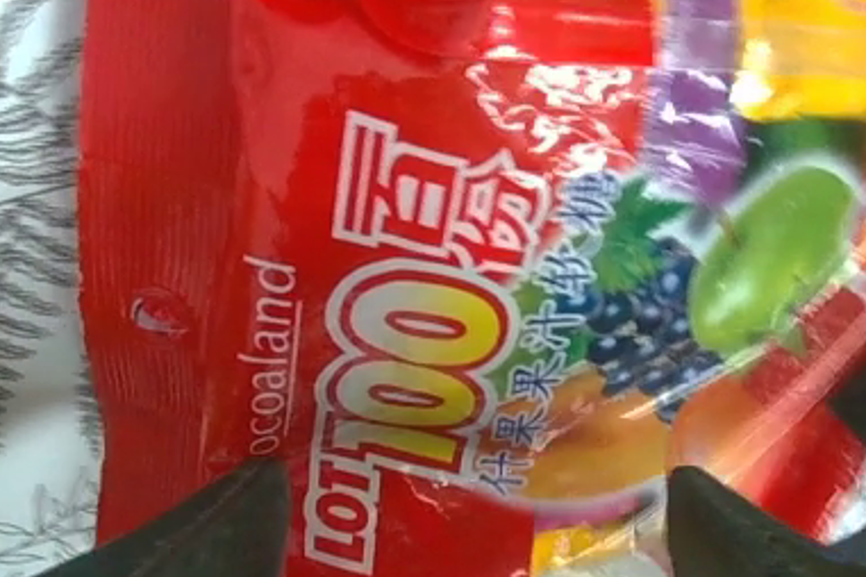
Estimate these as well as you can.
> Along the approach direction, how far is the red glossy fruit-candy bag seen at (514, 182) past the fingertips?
1.5 centimetres.
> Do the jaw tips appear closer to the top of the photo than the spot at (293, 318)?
No.
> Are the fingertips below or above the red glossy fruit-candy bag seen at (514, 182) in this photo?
Below.
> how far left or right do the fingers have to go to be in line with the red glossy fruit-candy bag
Right by 0.6 centimetres.
